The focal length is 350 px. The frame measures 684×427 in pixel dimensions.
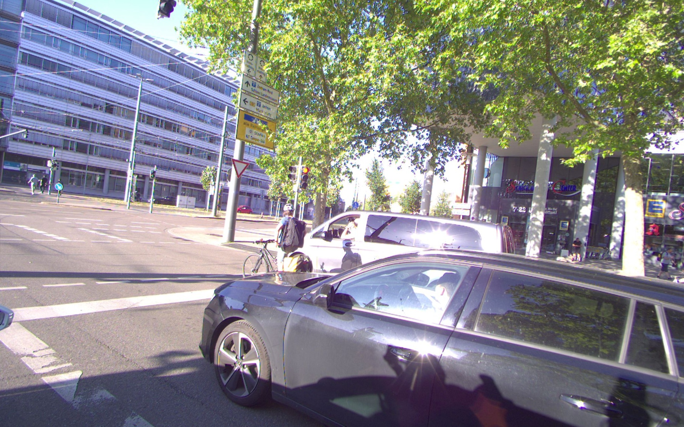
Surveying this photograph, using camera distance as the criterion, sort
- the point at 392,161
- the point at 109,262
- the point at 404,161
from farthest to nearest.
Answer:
the point at 392,161 → the point at 404,161 → the point at 109,262

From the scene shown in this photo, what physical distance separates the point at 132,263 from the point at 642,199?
48.7ft

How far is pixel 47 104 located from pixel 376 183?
4648 centimetres

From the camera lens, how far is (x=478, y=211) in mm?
35043

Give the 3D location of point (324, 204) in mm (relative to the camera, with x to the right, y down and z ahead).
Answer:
(-975, -894, 17842)

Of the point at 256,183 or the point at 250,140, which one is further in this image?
the point at 256,183

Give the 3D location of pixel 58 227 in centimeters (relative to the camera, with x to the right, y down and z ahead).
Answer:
(-1042, 14, 1286)

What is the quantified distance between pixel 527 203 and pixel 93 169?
59.7 metres

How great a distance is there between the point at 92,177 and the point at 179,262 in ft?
202

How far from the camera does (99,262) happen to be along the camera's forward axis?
7.62 m

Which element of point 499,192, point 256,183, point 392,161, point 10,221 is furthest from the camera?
point 256,183

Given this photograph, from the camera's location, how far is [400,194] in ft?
161

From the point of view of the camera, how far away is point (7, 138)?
45.6 meters

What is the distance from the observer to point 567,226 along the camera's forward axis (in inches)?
1197

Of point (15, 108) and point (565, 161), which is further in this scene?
point (15, 108)

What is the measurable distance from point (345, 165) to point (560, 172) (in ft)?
132

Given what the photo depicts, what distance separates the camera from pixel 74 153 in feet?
167

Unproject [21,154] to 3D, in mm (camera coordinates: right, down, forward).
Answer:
(-42720, -8753, 46618)

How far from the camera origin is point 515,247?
6979mm

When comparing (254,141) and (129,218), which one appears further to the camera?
(129,218)

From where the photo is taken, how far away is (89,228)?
13.8 meters

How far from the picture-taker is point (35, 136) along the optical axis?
47.4 m

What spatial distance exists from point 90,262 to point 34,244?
245 centimetres
